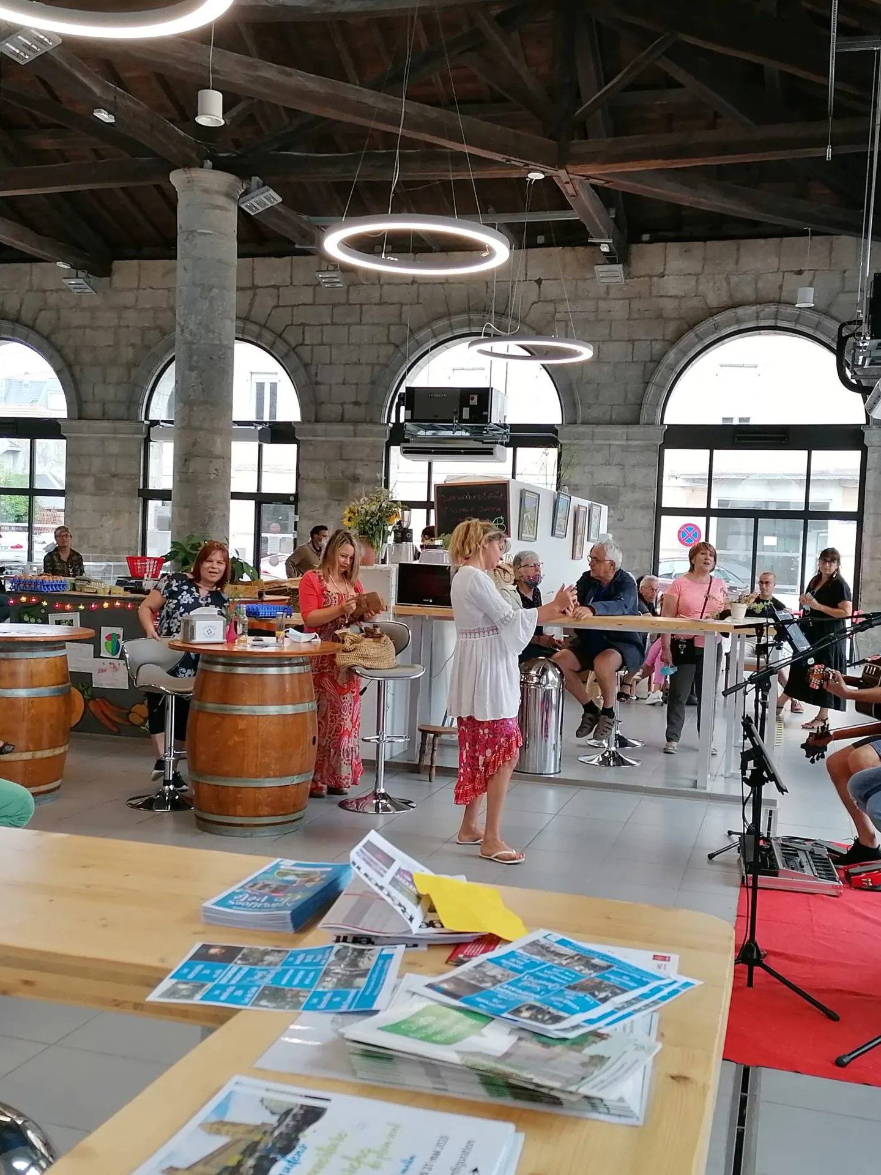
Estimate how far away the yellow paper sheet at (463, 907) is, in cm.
172.6
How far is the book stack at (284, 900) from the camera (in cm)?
178.7
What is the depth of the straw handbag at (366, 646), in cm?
580.5
